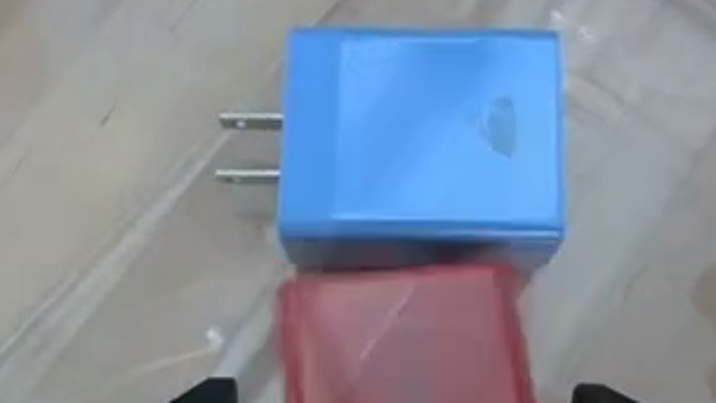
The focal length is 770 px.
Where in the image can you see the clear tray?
(677,41)

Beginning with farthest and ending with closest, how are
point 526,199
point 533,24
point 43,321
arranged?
point 533,24
point 43,321
point 526,199

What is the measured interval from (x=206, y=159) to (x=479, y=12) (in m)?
0.076

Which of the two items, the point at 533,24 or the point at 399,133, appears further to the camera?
the point at 533,24

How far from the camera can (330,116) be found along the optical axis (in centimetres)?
15.5

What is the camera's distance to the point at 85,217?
180mm

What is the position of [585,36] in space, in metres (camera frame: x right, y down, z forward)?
(0.055, -0.039, 0.191)

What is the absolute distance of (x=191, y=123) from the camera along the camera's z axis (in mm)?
186

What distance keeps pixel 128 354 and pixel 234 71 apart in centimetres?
7.3

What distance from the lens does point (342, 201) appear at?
15.0cm

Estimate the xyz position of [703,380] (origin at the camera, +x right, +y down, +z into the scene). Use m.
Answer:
(0.075, 0.039, 0.164)

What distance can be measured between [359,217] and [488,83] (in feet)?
0.125

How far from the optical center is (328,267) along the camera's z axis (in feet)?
0.548

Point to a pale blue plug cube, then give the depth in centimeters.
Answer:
[422, 130], 15.4 centimeters

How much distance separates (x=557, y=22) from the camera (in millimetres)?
193

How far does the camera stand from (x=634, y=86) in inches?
7.35

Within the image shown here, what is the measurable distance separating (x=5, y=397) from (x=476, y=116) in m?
0.121

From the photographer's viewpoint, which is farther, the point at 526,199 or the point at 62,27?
the point at 62,27

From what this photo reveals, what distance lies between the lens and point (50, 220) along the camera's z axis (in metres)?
0.180
